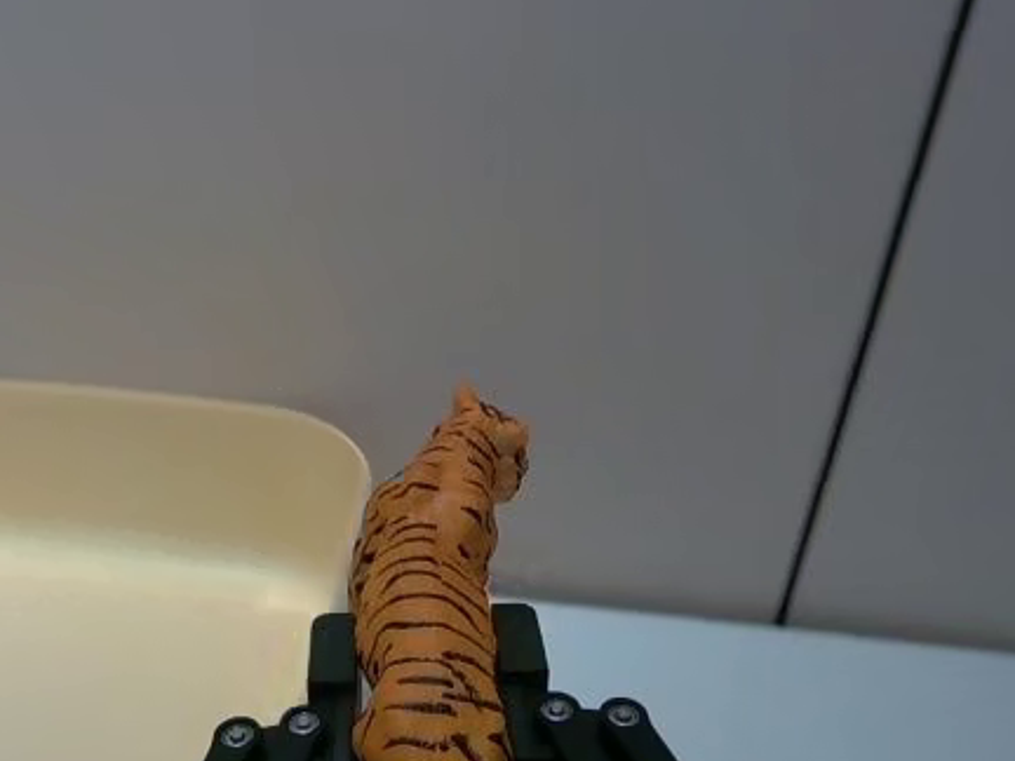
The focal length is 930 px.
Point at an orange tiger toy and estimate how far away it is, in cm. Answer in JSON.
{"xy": [440, 564], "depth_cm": 16.2}
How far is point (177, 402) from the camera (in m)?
0.374
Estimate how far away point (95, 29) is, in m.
0.302
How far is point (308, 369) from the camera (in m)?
0.363
